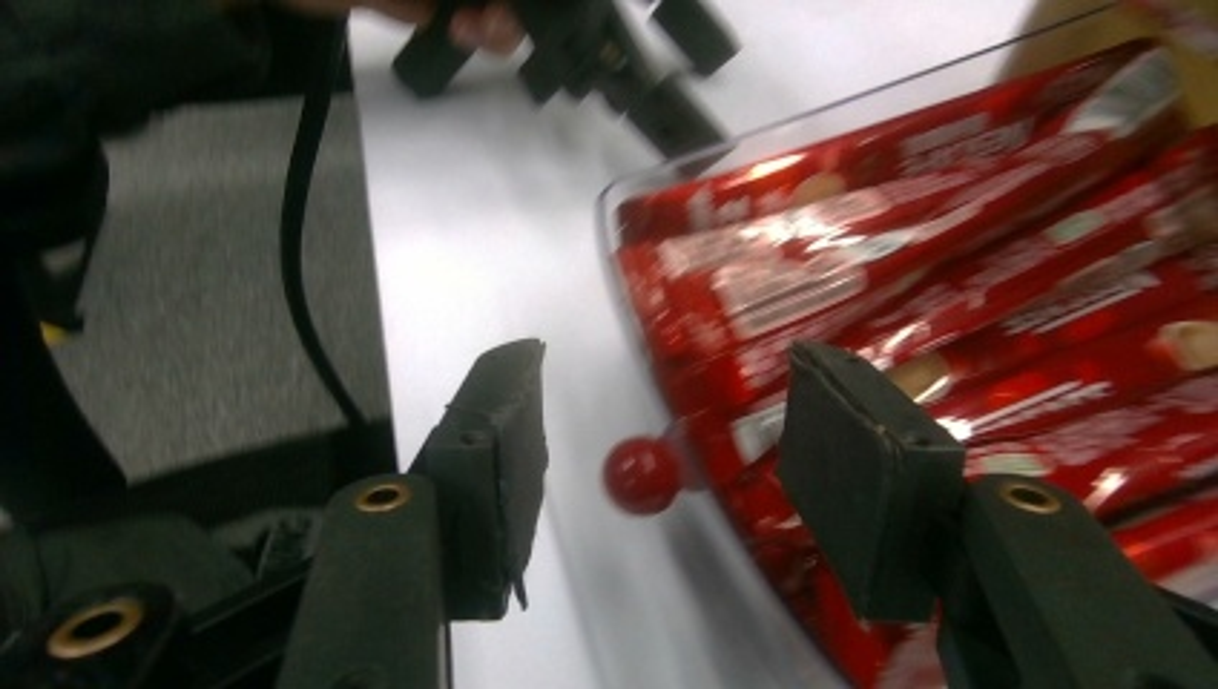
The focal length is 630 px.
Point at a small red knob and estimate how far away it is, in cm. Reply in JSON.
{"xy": [642, 475], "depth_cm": 13.0}
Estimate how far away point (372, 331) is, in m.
0.973
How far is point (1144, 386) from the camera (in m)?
0.122
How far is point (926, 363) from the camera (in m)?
0.135
